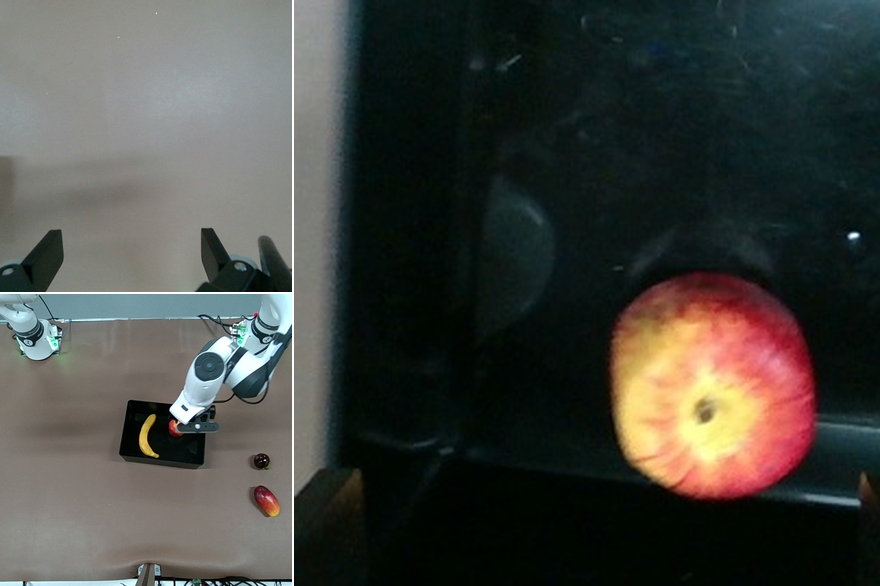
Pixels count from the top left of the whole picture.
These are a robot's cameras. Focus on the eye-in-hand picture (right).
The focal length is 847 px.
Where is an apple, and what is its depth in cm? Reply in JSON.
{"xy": [712, 386], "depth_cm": 26.4}
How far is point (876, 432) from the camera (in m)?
0.339
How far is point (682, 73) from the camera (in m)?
0.310
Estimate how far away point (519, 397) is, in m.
0.338
